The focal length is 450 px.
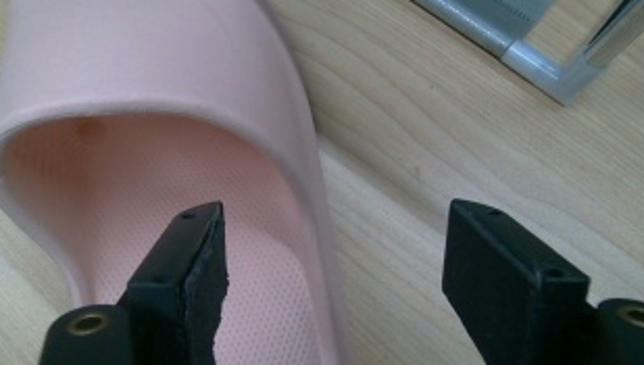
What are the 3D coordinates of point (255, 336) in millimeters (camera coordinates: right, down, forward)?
(-21, 49, 140)

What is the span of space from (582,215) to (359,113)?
102 millimetres

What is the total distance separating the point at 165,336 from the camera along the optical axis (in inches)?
2.63

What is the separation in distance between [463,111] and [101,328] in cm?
17.9

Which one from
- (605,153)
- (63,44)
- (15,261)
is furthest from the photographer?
(605,153)

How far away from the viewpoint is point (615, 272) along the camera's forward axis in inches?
7.24

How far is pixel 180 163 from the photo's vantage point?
0.169m

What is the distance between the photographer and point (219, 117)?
0.114 m

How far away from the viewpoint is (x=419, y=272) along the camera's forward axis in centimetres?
18.0

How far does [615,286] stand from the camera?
18.2 centimetres

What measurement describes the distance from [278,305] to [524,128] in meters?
0.134

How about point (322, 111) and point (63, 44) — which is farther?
point (322, 111)

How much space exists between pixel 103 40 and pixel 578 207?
186 millimetres

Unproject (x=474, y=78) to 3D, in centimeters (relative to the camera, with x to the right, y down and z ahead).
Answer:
(6.9, -4.7, 21.1)

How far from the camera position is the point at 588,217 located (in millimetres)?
191

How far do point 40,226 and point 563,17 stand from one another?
0.237m

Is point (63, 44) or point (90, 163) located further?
point (90, 163)

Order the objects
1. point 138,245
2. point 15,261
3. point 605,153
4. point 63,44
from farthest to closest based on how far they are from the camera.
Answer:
point 605,153
point 15,261
point 138,245
point 63,44

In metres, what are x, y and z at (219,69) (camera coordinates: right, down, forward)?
(-0.028, -0.031, 0.125)

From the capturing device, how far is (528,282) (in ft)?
0.238

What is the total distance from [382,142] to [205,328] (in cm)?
13.8

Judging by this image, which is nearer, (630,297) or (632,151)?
(630,297)

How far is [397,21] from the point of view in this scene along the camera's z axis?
21.9cm
